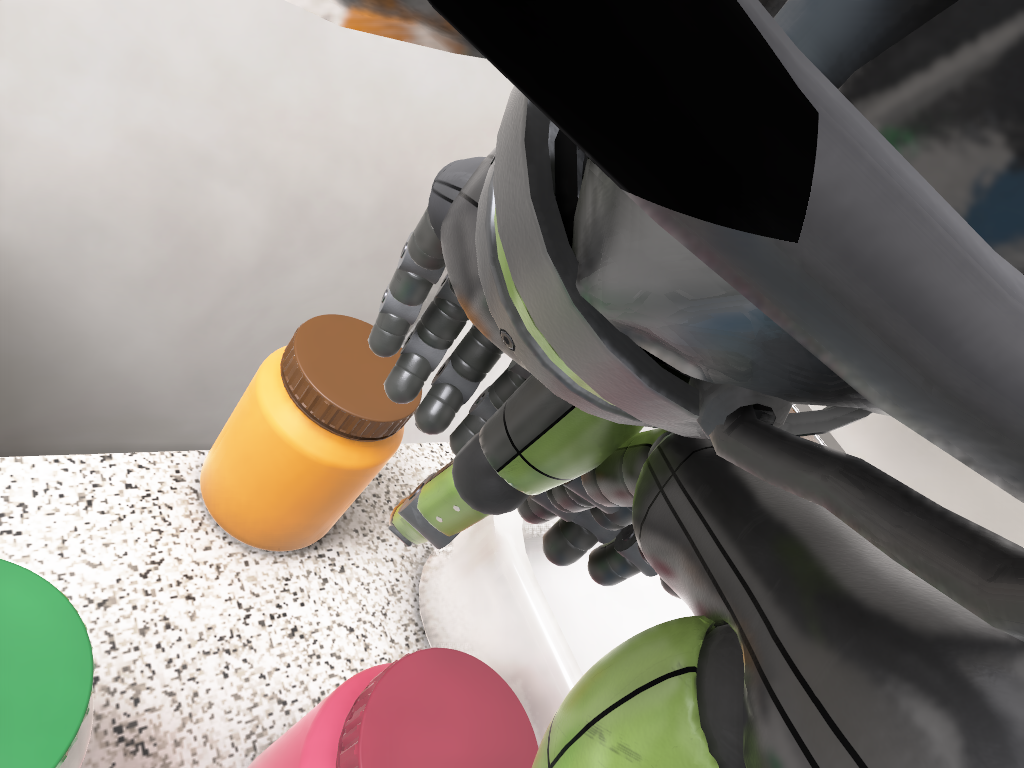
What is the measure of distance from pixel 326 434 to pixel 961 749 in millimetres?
314

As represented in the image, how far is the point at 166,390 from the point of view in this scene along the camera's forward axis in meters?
1.14

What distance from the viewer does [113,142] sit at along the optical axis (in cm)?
76.2

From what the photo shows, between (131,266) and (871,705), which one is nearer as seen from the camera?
(871,705)

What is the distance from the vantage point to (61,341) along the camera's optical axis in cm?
95.6

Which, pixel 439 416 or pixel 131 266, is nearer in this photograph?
pixel 439 416

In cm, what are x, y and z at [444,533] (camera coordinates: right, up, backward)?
(-2.0, -4.4, -19.3)

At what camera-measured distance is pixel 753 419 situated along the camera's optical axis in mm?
74

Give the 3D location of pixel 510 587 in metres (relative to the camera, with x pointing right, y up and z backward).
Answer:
(-0.001, -0.116, -0.374)

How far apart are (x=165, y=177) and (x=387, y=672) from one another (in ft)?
2.57

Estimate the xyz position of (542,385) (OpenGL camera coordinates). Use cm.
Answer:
(0.7, 0.0, -15.9)

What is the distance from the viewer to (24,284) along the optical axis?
85.7cm

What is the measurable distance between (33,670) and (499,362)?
3.137ft

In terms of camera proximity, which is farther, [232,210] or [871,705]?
[232,210]

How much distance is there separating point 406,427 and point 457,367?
1.07m

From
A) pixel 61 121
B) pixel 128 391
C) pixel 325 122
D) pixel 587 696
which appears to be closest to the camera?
pixel 587 696

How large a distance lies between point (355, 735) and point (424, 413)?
0.385 feet

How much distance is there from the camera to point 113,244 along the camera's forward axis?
867 millimetres

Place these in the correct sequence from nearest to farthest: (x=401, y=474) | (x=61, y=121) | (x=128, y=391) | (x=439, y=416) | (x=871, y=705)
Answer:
(x=871, y=705)
(x=439, y=416)
(x=401, y=474)
(x=61, y=121)
(x=128, y=391)

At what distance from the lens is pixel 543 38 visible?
0.067 feet

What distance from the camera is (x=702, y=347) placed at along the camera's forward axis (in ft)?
0.22

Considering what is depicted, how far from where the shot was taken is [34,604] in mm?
199

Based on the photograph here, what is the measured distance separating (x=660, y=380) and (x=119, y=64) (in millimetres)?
834
